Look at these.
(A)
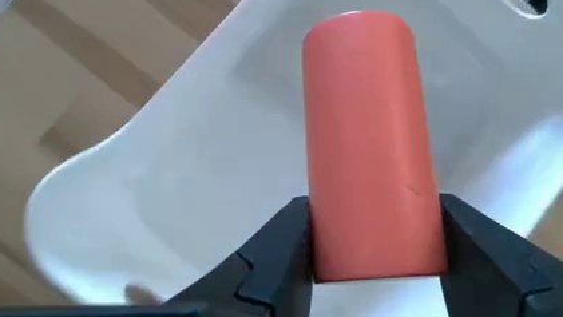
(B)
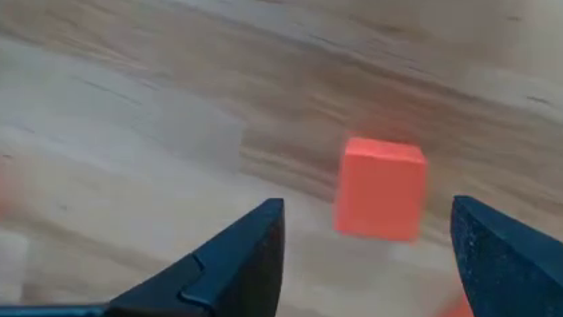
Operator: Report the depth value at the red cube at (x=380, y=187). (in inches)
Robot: Roughly 5.9 inches
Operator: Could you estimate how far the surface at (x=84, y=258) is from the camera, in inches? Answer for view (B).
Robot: Roughly 8.4 inches
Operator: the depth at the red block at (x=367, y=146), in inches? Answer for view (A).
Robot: Roughly 3.6 inches
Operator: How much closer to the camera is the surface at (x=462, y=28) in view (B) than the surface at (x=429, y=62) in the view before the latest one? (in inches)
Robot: 2.7 inches
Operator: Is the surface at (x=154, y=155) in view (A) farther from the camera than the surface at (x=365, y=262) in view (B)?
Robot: Yes
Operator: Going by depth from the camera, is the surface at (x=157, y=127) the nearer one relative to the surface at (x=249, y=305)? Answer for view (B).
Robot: No
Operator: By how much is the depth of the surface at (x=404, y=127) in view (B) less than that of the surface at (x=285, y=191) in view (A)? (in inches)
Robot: 2.1 inches
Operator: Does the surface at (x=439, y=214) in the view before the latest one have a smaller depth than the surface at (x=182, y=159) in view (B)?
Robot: Yes
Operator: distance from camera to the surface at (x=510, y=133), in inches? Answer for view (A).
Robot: Roughly 8.2 inches
